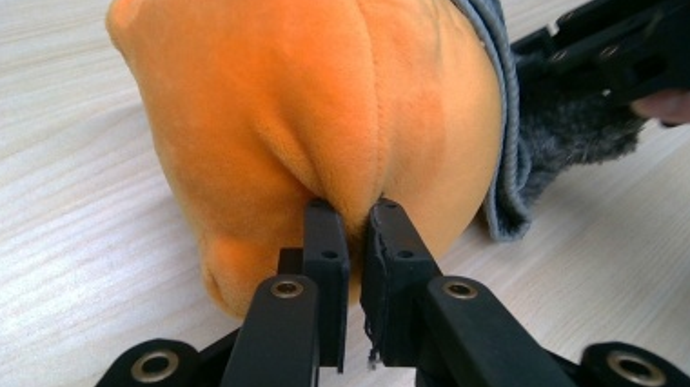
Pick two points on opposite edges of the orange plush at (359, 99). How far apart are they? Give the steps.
Actual span: about 9.8 cm
Endpoints: (161, 161), (487, 60)
Span in pixels = sqrt((487 - 161)^2 + (161 - 60)^2) = 341 px
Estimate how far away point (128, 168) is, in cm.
18.5
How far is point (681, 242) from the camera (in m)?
0.23
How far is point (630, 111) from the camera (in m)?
0.16
